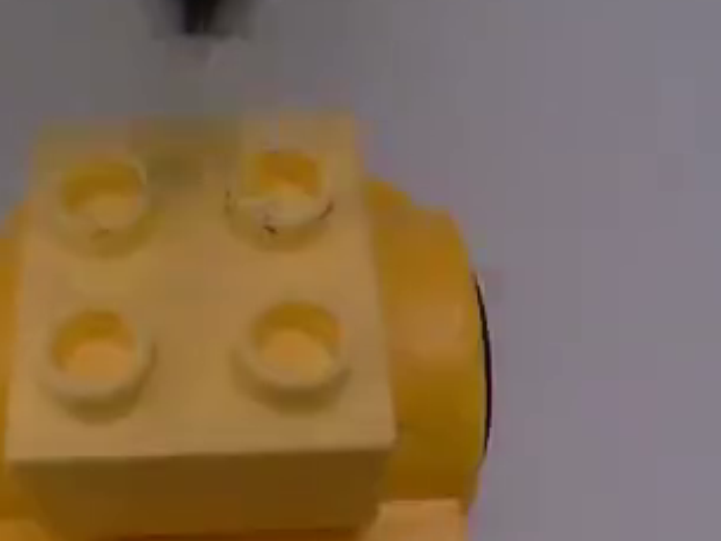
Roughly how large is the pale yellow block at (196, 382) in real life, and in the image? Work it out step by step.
Real size ≈ 3.7 cm
Opposite edges: (183, 128), (205, 531)
Size in the image = √((205 − 183)² + (531 − 128)²) = 404 px
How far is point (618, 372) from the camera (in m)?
0.120
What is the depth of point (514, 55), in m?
0.143
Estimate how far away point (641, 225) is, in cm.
13.0
